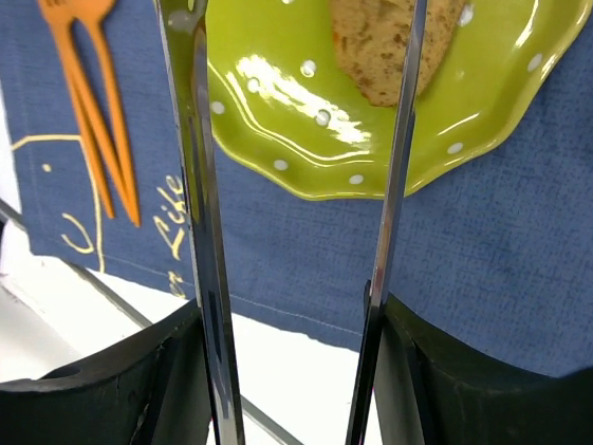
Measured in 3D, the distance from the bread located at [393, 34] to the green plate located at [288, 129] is seven centimetres.
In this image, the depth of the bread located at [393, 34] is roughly eighteen centimetres.
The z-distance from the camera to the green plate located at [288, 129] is twenty-two centimetres.
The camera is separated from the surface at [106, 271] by thirty-four centimetres.
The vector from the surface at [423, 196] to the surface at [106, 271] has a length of twenty-six centimetres.
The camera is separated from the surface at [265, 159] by twenty-three centimetres.
